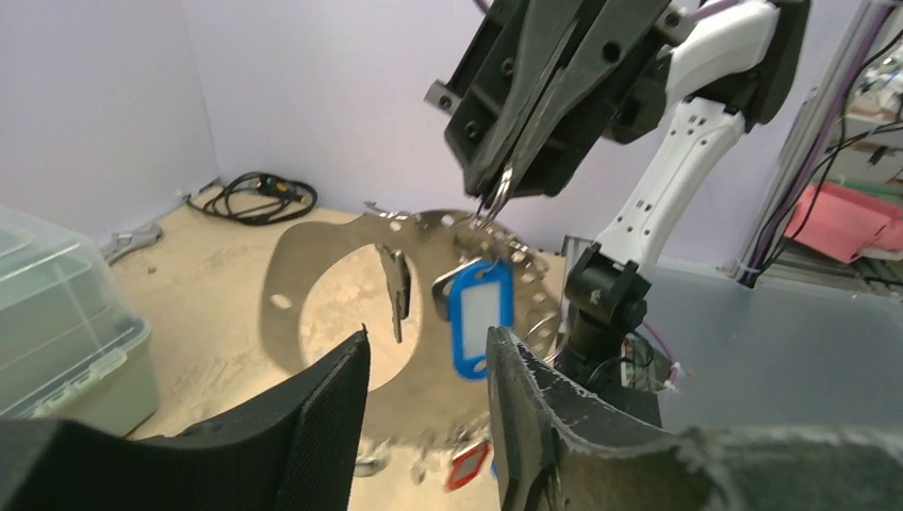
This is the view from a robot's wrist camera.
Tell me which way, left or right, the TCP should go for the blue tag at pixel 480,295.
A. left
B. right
B. right
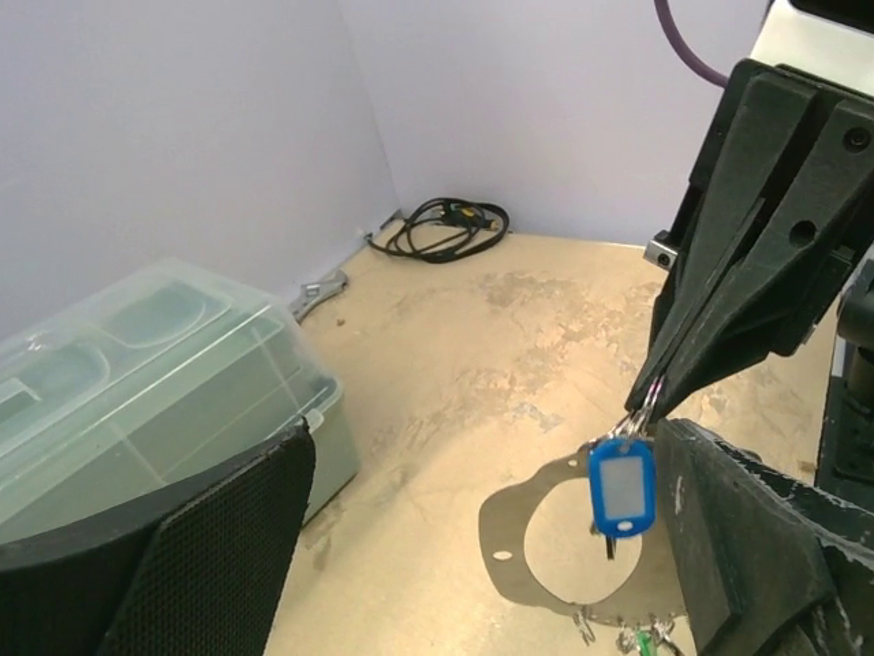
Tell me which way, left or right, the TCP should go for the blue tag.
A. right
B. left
A. right
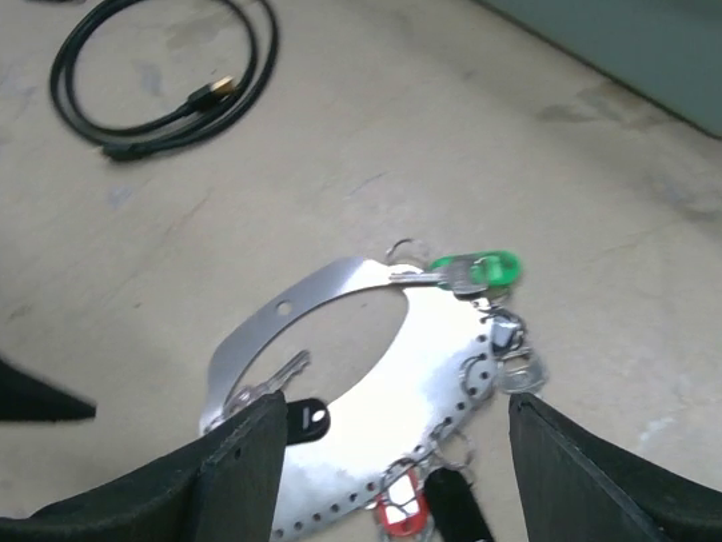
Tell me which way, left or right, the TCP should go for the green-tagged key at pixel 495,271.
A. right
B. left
A. right
